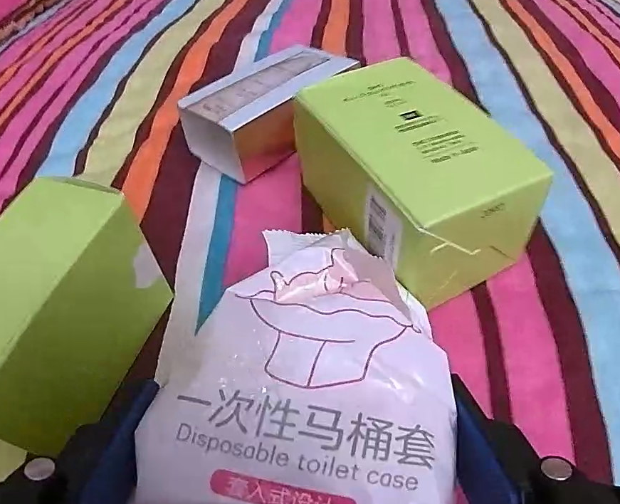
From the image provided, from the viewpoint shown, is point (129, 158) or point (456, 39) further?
point (456, 39)

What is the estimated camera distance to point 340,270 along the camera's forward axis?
119mm

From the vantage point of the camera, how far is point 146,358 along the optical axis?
5.82 inches

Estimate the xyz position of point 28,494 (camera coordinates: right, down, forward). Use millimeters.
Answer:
(-51, 44, 58)

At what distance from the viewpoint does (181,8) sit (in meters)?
0.38

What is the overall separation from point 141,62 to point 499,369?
31.9cm

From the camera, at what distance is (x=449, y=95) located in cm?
15.3

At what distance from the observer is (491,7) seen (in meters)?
0.35

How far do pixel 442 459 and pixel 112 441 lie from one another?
0.07m

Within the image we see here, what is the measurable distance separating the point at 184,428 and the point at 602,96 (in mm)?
322

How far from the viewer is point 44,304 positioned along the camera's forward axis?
0.10m

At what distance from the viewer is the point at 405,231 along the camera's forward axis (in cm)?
12.1

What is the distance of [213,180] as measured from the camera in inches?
8.04

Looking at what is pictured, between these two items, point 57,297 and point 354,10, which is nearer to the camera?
point 57,297

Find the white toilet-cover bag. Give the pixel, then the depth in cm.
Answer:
[299, 438], 8.2 cm

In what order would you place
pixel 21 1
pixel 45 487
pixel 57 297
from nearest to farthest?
1. pixel 45 487
2. pixel 57 297
3. pixel 21 1

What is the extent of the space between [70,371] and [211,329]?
0.05m

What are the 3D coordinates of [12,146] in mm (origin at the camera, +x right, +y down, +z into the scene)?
(-213, -78, 255)
